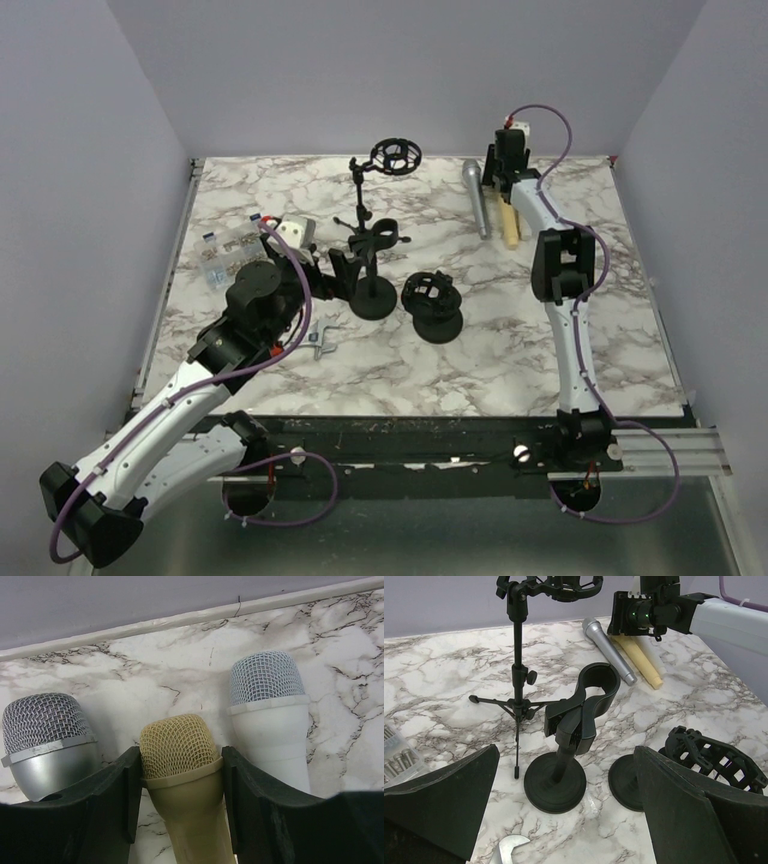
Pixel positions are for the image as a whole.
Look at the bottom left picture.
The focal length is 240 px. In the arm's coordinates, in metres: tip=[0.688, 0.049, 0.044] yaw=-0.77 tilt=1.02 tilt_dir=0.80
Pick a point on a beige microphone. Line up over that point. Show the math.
Beige microphone: pixel (178, 741)
Spot straight below the gripper: (184, 752)
Offset right in the picture ≈ -0.002 m
Offset up in the picture ≈ 0.005 m
Picture right, in the arm's axes = (cos(yaw), sin(yaw)) = (cos(-0.77), sin(-0.77)) = (0.718, -0.696)
Picture up, in the arm's axes = (-sin(yaw), cos(yaw)) = (0.696, 0.718)
Move = offset right · picture right + offset up · picture up = -0.002 · (0.718, -0.696) + 0.005 · (0.696, 0.718) = (0.002, 0.005) m
Target = tip + move = (0.688, 0.049) + (0.002, 0.005) = (0.690, 0.054) m
Distance to move = √(0.002² + 0.005²) = 0.005 m
Lined up before moving (within 0.02 m)? 0.005 < 0.02, so yes
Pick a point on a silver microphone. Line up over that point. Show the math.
Silver microphone: pixel (45, 738)
Spot straight below the gripper: (184, 752)
Offset right in the picture ≈ -0.073 m
Offset up in the picture ≈ 0.007 m
Picture right, in the arm's axes = (cos(yaw), sin(yaw)) = (cos(-0.77), sin(-0.77)) = (0.718, -0.696)
Picture up, in the arm's axes = (-sin(yaw), cos(yaw)) = (0.696, 0.718)
Move = offset right · picture right + offset up · picture up = -0.073 · (0.718, -0.696) + 0.007 · (0.696, 0.718) = (-0.048, 0.056) m
Target = tip + move = (0.688, 0.049) + (-0.048, 0.056) = (0.640, 0.105) m
Distance to move = √((-0.048)² + 0.056²) = 0.074 m
Lined up before moving (within 0.02 m)? 0.074 ≥ 0.02, so no
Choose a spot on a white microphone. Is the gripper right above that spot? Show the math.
White microphone: pixel (267, 695)
Spot straight below the gripper: (184, 752)
Offset right in the picture ≈ 0.046 m
Offset up in the picture ≈ 0.029 m
Picture right, in the arm's axes = (cos(yaw), sin(yaw)) = (cos(-0.77), sin(-0.77)) = (0.718, -0.696)
Picture up, in the arm's axes = (-sin(yaw), cos(yaw)) = (0.696, 0.718)
Move = offset right · picture right + offset up · picture up = 0.046 · (0.718, -0.696) + 0.029 · (0.696, 0.718) = (0.053, -0.011) m
Target = tip + move = (0.688, 0.049) + (0.053, -0.011) = (0.741, 0.038) m
Distance to move = √(0.053² + (-0.011)²) = 0.054 m
Lined up (within 0.02 m)? 0.054 ≥ 0.02, so no
